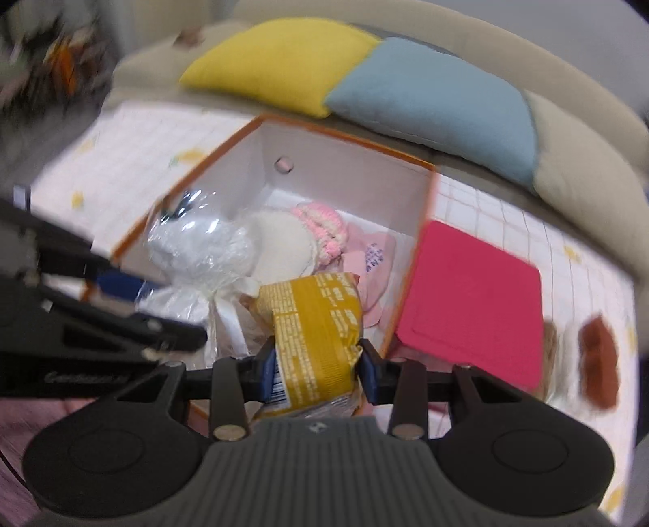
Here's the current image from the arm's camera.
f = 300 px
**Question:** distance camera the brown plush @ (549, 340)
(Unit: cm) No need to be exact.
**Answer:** 24 cm.

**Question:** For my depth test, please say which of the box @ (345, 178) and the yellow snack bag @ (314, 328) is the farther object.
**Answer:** The box.

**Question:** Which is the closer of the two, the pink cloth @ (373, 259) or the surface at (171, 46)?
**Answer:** The pink cloth @ (373, 259).

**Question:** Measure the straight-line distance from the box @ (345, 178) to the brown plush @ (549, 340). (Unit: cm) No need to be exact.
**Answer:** 30 cm.

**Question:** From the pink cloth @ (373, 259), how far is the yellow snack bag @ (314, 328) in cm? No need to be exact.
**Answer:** 23 cm.

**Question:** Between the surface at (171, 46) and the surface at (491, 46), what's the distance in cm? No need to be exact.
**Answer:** 112 cm.

